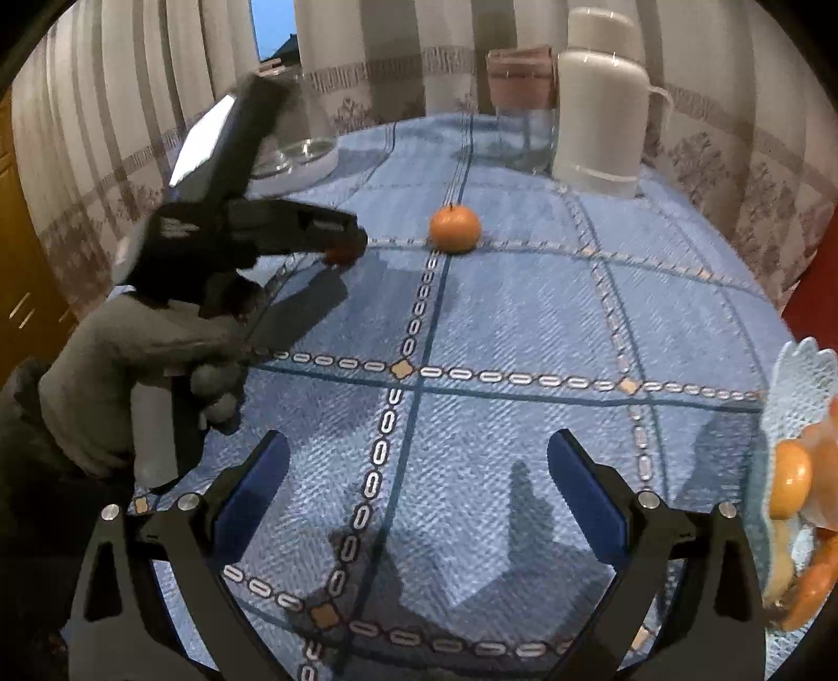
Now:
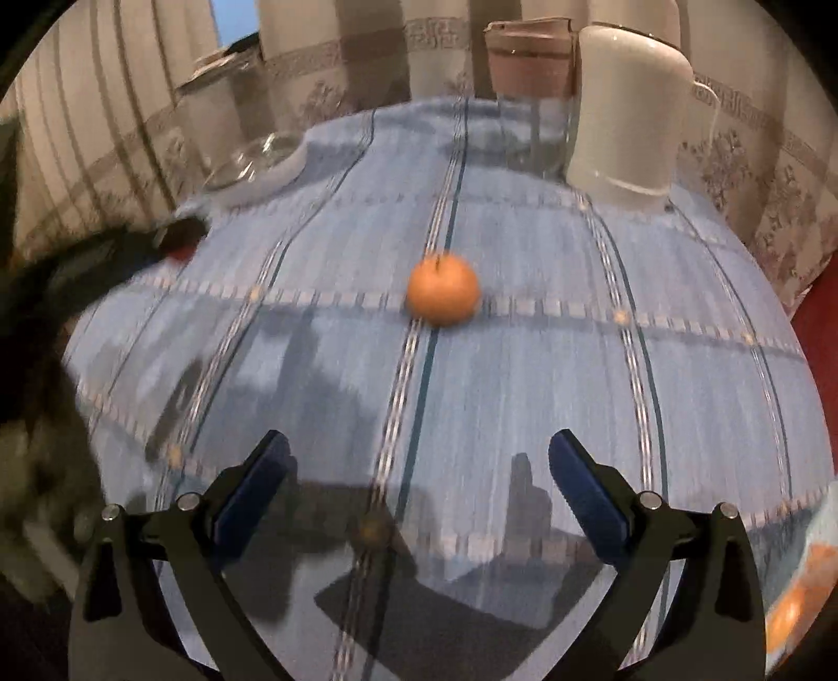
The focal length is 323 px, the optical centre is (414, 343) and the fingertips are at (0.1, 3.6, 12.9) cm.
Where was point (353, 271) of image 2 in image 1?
[385, 228]
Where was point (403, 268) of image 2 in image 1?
[423, 225]
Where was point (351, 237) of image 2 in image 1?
[382, 209]
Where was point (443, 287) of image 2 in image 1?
[455, 222]
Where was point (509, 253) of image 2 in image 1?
[504, 215]
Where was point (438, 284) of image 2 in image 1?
[452, 220]
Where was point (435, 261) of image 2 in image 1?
[449, 207]
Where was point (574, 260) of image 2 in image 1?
[552, 219]
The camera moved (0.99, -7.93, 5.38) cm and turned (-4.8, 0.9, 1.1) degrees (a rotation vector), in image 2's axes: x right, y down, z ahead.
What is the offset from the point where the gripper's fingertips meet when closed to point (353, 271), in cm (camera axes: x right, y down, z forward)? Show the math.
Match in image 1: (385, 228)
Lens distortion: too large to triangulate
Depth by eye ≈ 21.4 cm
Right of the camera ≈ -4.2 cm
Down from the camera ≈ -4.9 cm
Offset = (right, down, depth) − fingertips = (-4.2, -4.9, 21.4) − (0.1, 3.6, 12.9) = (-4.3, -8.5, 8.5) cm
Would closing now pinch that exact spot? no
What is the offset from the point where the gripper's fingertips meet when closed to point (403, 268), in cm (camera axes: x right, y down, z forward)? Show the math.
Match in image 1: (423, 225)
Lens distortion: too large to triangulate
Depth by eye ≈ 20.8 cm
Right of the camera = (x − centre x) × depth / focal length = (403 − 414) × 20.8 / 323 = -0.7 cm
Down from the camera = (y − centre y) × depth / focal length = (268 − 343) × 20.8 / 323 = -4.8 cm
Offset = (right, down, depth) − fingertips = (-0.7, -4.8, 20.8) − (0.1, 3.6, 12.9) = (-0.8, -8.4, 7.9) cm
Would closing now pinch that exact spot? no
